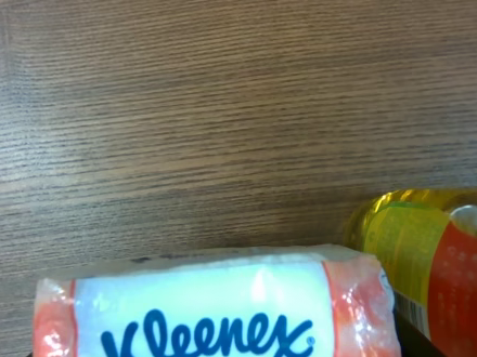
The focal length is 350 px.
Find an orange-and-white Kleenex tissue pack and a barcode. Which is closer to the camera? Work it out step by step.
Orange-and-white Kleenex tissue pack: at (261, 318), depth: about 6.2 cm
Barcode: at (415, 309), depth: about 10.5 cm
Depths: 6.2 < 10.5
Closer: orange-and-white Kleenex tissue pack
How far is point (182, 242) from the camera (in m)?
0.177
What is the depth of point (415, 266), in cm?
11.0
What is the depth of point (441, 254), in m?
0.102
